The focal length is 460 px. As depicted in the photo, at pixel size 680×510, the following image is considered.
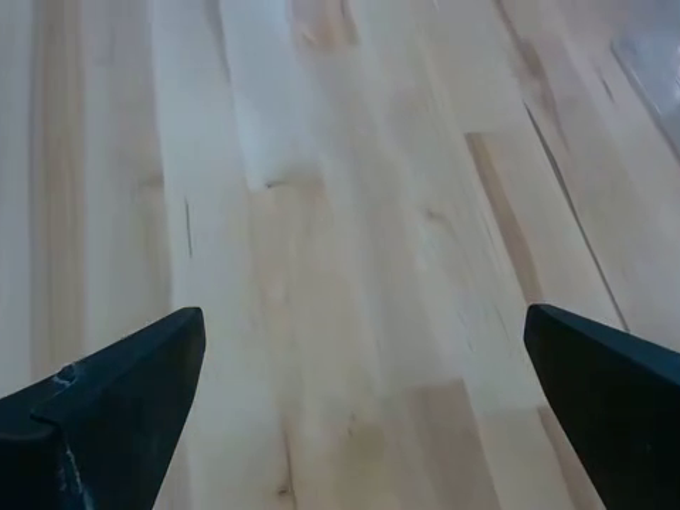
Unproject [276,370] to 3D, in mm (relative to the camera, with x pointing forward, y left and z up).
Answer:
(222, 31, -56)

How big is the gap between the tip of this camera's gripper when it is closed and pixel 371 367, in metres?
0.121

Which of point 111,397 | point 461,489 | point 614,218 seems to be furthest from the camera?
point 614,218

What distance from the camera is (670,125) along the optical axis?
280 millimetres

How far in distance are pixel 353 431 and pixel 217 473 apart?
0.210 feet

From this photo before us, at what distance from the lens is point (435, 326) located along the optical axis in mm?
232

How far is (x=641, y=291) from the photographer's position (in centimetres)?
24.1

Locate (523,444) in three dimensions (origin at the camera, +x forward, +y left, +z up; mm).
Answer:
(213, -85, -87)

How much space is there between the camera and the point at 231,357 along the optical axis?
224 mm

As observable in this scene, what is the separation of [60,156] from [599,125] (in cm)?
32.1

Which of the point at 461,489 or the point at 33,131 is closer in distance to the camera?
the point at 461,489

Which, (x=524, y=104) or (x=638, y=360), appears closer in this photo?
(x=638, y=360)

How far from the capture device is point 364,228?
0.824ft

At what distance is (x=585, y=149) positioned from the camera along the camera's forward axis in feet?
0.896

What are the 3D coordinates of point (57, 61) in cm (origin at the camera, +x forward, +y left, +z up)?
(28.8, 18.1, 12.4)

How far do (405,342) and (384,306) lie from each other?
0.067ft

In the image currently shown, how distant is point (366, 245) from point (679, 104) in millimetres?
220

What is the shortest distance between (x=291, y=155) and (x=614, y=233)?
18.5 cm

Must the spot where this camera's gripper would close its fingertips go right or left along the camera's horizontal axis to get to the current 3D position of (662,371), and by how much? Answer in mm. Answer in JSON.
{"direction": "right", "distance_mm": 42}

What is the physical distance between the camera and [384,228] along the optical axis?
0.825 ft

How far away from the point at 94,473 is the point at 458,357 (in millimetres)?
188

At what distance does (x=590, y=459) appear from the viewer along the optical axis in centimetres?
8.8

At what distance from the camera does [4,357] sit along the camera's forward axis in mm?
221

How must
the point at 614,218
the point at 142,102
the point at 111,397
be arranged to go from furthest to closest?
1. the point at 142,102
2. the point at 614,218
3. the point at 111,397

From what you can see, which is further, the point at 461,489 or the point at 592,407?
the point at 461,489

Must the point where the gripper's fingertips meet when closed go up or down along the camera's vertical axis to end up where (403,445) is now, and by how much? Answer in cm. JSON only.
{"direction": "down", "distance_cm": 6.9}

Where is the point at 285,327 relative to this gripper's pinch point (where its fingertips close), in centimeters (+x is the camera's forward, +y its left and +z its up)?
(12.1, 3.6, -1.8)
